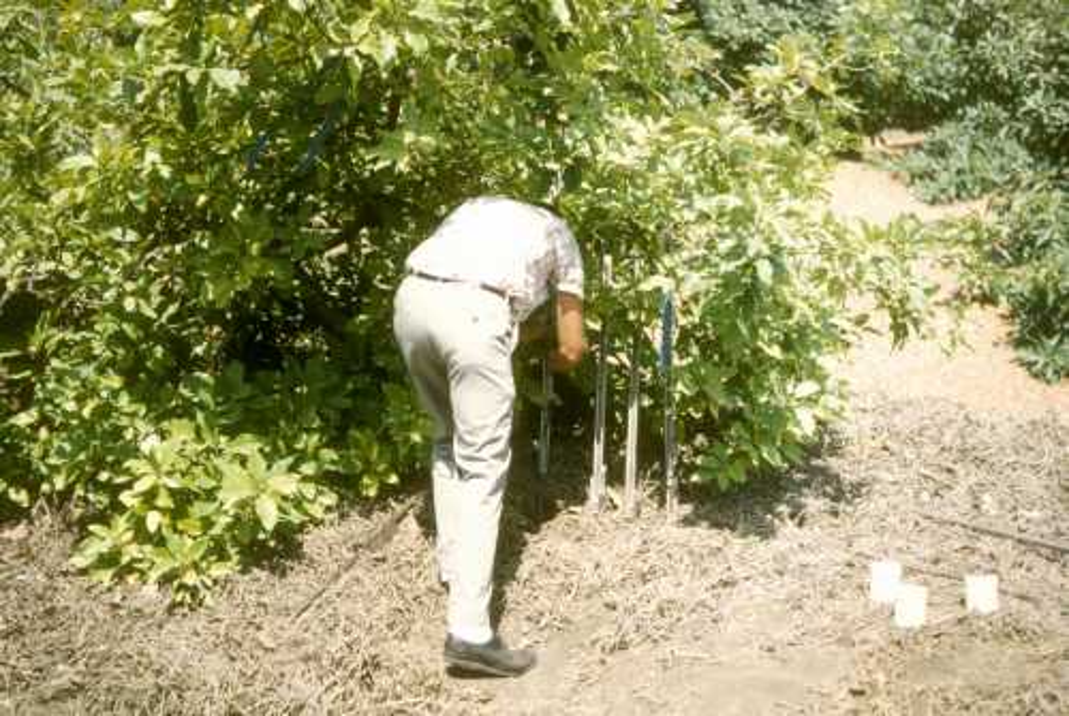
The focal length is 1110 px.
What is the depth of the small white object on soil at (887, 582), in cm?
359.8
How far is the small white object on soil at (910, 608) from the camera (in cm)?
345.1
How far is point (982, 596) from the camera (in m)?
3.53
